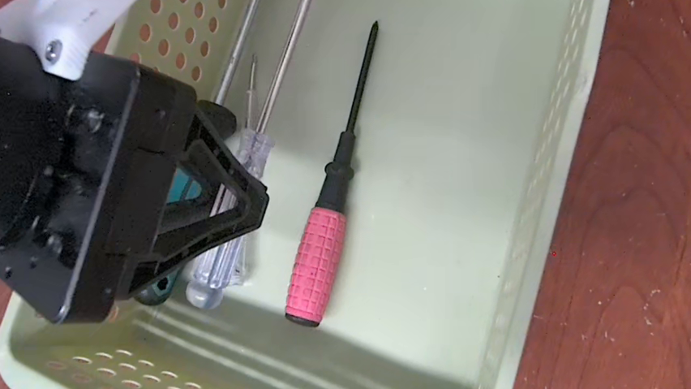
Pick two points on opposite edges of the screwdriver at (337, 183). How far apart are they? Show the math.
Physical span ≈ 15.6 cm
Opposite edges: (300, 323), (378, 31)
Span in pixels = √((378 - 300)² + (323 - 31)²) = 302 px
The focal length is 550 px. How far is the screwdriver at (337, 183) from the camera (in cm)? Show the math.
Distance from the camera = focal length × physical span / span in pixels = 550 × 15.6 / 302 = 28.4 cm
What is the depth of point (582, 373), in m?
0.255
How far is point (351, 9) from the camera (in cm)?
32.4
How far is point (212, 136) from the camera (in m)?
0.183
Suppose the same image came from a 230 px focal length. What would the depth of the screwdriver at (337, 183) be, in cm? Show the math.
Distance from the camera = focal length × physical span / span in pixels = 230 × 15.6 / 302 = 11.9 cm
